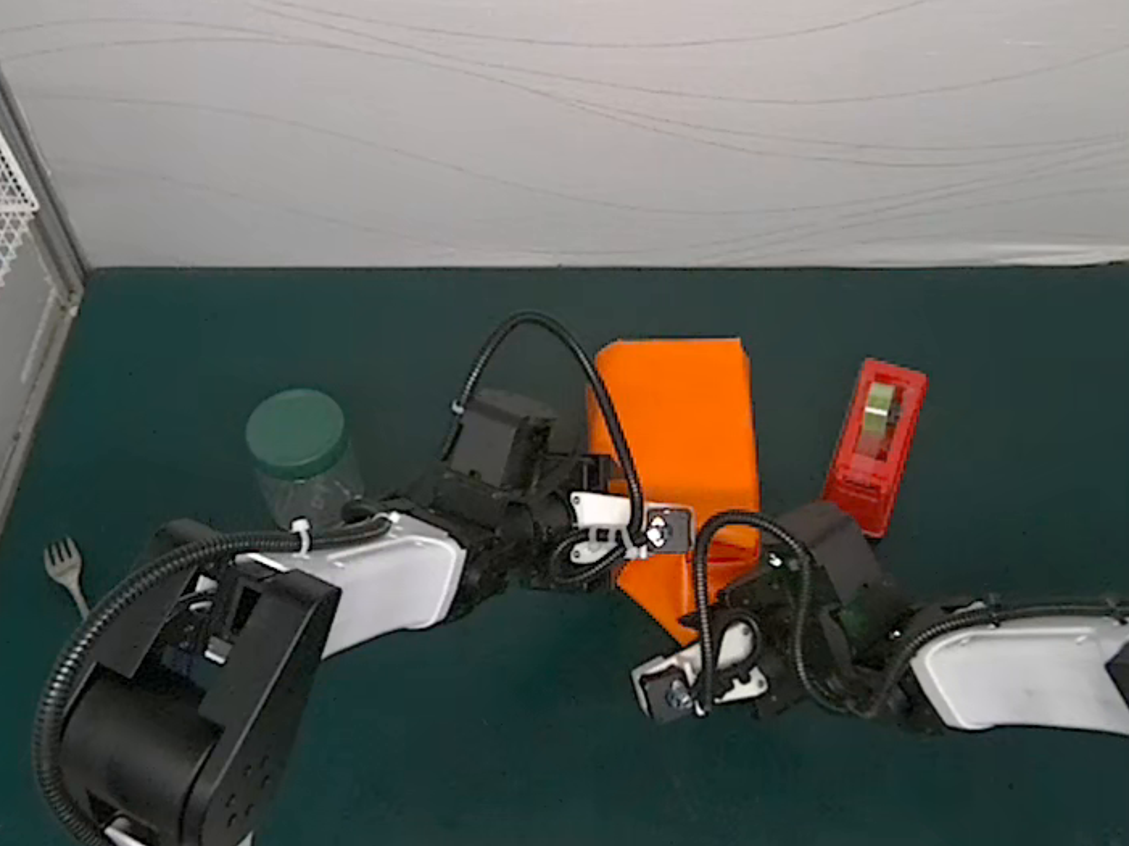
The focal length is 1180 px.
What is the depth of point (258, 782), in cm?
52.2
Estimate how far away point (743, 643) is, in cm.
85.2
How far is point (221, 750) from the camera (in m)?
0.500
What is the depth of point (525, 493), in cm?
81.1
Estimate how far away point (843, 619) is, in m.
0.759
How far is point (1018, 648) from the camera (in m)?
0.619
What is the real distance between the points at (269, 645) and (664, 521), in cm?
38.1
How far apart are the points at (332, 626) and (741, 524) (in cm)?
31.6
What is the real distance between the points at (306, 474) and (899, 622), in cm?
48.8
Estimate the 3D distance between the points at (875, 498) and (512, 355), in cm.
37.7
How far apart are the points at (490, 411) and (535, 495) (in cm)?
7.2
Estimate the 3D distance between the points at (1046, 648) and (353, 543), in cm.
36.6
